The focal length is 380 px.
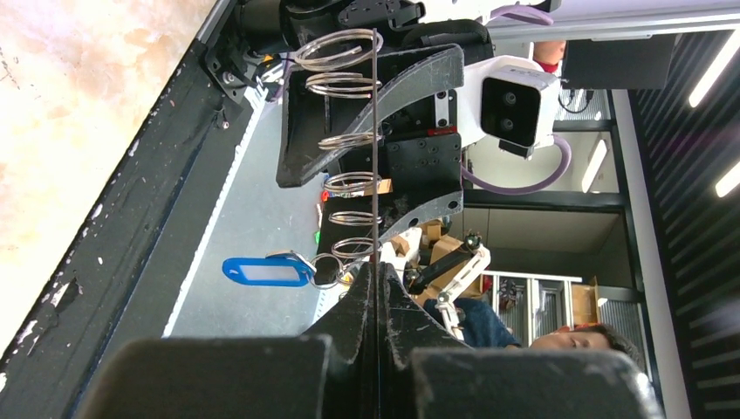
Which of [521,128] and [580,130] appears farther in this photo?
[580,130]

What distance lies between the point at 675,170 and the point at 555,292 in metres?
1.39

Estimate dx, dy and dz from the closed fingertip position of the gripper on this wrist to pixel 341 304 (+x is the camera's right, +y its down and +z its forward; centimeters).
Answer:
(-1.0, 0.7, -4.3)

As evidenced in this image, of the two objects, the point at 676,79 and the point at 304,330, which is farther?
the point at 676,79

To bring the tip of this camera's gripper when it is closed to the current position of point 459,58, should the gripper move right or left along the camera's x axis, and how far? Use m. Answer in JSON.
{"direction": "right", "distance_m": 0.046}

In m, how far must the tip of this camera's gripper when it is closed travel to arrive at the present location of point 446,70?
0.12

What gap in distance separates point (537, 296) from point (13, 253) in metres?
3.79

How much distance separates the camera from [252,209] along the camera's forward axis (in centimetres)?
50.0

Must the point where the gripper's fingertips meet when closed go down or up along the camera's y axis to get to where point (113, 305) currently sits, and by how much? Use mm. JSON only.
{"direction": "down", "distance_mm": 61}

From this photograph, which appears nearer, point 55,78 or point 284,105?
point 284,105

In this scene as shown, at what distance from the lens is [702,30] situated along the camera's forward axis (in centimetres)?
68.2

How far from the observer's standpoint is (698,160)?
275.1 centimetres

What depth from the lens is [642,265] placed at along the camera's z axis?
311.6cm

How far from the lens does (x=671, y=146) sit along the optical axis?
3014mm

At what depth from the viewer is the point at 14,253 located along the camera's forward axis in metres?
0.25

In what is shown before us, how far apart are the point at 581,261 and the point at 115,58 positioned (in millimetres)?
3987

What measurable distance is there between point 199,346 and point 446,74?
8.09 inches

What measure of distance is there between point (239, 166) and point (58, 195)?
214 millimetres

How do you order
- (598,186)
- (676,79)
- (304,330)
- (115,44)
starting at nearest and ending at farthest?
(304,330) → (115,44) → (676,79) → (598,186)

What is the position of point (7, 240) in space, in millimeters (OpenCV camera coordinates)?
(-239, 20, 242)

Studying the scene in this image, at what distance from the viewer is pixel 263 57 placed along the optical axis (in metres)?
0.48

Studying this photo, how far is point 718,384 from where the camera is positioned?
30mm

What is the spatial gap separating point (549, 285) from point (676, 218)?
1134 millimetres

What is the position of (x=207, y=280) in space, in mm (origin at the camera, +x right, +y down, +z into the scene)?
(-189, 79, 420)

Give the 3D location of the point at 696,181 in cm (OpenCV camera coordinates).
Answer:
(237.5, -21.1, 275.8)

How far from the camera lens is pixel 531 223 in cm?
362.8

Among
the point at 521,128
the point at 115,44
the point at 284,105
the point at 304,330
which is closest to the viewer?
the point at 304,330
